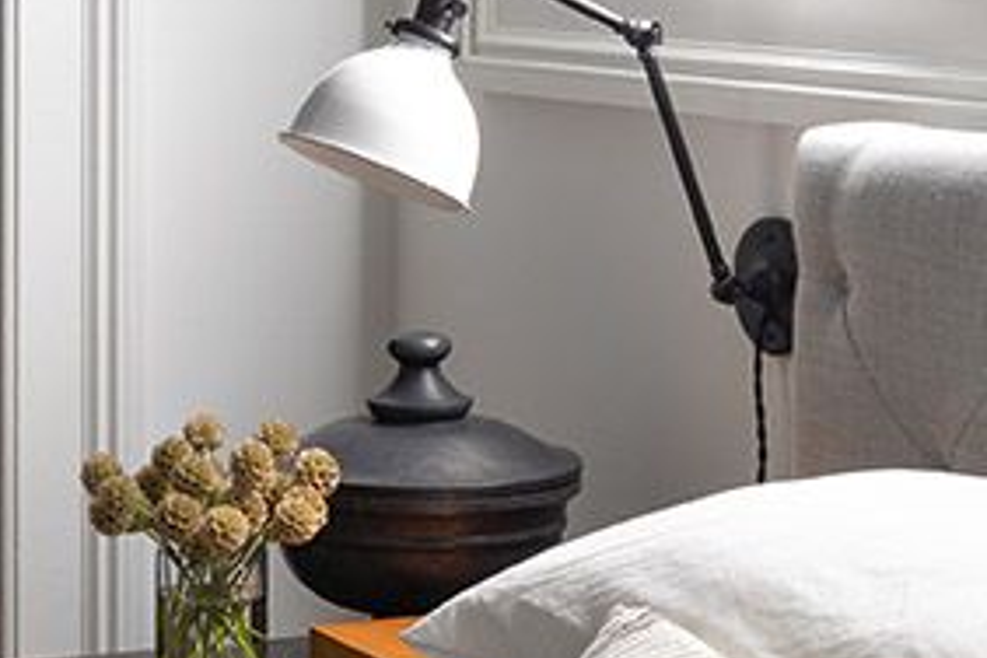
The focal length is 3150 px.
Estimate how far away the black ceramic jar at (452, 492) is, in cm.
267.2
